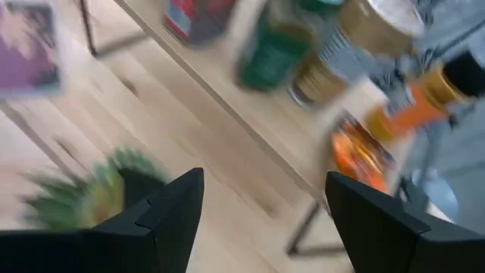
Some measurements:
Input: Give the vector from the gripper fingertips to the orange bottle in millimetres, in the camera frame with x right, y down, z forward.
Output: [169, -63, 102]
Input: In the camera frame (x right, y down, z forward), what are the coordinates of the lid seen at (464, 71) if the origin is placed at the point where the gripper's fingertips meet? Use millimetres.
Output: [174, -74, 94]
